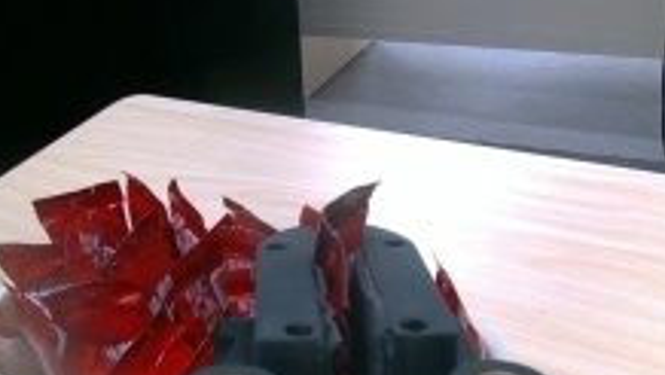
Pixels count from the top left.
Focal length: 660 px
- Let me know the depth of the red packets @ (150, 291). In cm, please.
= 17.0
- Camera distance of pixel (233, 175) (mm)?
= 515
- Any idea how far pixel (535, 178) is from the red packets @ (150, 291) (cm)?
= 34.0
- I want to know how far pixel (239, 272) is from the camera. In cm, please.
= 16.7
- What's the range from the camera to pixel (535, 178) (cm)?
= 45.6
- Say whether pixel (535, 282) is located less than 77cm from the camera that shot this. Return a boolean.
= true
